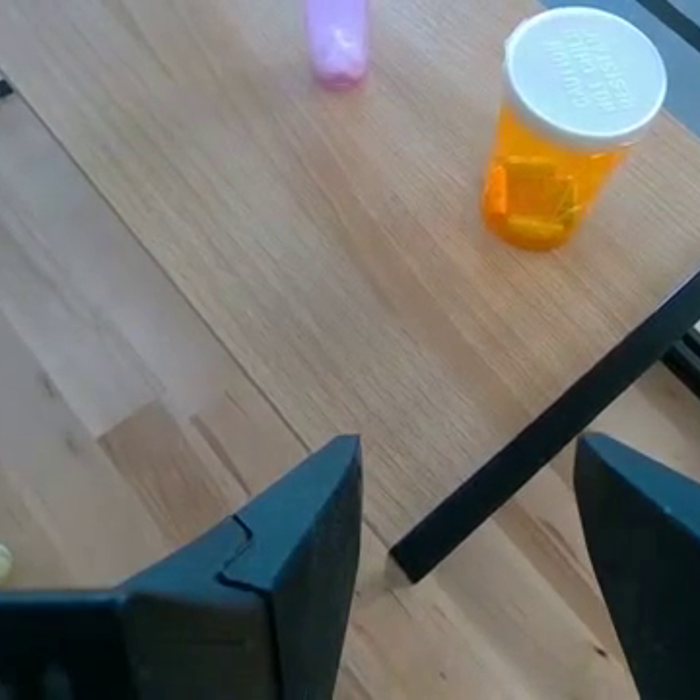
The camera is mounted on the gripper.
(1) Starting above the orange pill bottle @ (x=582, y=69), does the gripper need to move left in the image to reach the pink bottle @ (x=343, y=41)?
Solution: Yes
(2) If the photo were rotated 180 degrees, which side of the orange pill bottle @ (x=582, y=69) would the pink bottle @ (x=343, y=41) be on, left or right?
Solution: Right
